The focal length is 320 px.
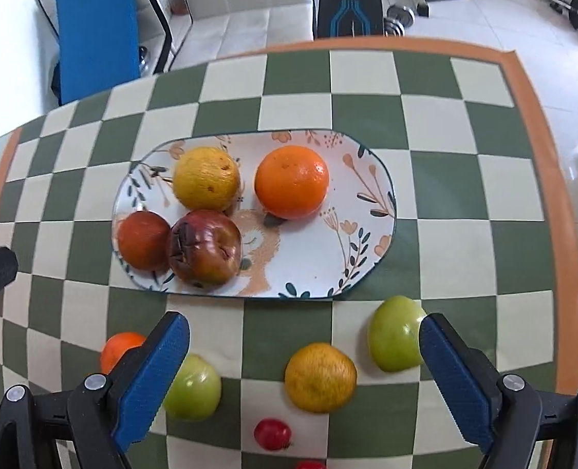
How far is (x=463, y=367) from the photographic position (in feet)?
0.244

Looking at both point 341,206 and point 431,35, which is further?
point 431,35

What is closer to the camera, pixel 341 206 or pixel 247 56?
pixel 341 206

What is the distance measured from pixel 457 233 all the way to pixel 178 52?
917 mm

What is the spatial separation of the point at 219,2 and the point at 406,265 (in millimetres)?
981

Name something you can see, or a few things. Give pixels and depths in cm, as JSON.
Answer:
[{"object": "dark tangerine", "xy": [144, 240], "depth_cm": 25.3}, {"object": "bruised red apple", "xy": [205, 251], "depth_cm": 23.2}, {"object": "oval floral plate", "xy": [357, 209], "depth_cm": 28.2}, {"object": "yellow citrus", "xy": [321, 376], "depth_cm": 21.2}, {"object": "lemon", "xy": [206, 178], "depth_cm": 25.3}, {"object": "table", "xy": [439, 199], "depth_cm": 28.5}]

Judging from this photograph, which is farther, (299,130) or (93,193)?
(93,193)

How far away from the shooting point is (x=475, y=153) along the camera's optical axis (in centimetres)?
29.2

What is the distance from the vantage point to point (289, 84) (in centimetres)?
34.5

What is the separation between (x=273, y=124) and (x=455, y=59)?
0.260 meters

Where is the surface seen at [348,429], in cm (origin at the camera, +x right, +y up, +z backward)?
(5.1, -17.5, -24.2)

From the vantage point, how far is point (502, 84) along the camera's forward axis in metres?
0.311

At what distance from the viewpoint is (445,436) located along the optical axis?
0.224m

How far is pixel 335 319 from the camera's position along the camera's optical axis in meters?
0.271

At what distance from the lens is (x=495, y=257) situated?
262 mm

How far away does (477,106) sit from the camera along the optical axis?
307mm

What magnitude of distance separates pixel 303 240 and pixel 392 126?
0.158 metres

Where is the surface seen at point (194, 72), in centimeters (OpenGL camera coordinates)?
(-13.0, 21.8, -37.4)
